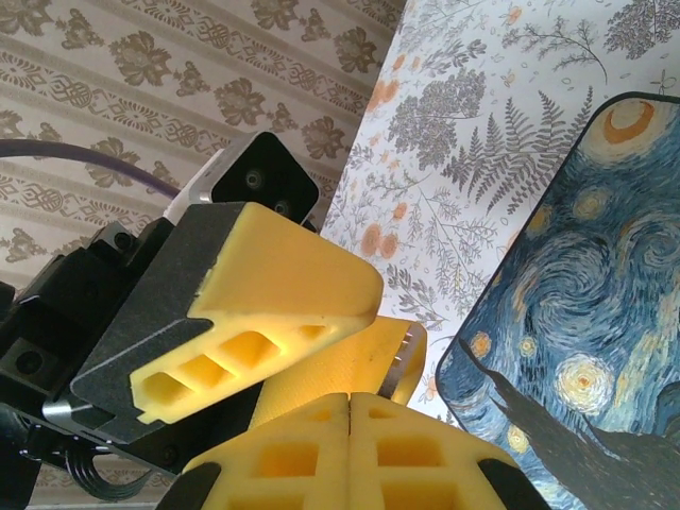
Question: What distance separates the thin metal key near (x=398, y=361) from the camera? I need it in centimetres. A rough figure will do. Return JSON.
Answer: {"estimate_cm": 11}

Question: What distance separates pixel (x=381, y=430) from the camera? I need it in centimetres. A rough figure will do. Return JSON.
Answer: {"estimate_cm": 7}

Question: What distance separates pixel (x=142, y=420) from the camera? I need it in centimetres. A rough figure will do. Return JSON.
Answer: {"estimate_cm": 10}

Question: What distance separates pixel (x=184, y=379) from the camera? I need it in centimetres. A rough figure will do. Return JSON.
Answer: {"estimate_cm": 9}

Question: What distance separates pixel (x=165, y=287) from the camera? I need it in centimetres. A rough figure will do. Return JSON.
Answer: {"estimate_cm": 9}

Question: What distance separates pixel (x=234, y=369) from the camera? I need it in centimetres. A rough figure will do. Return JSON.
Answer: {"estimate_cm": 9}

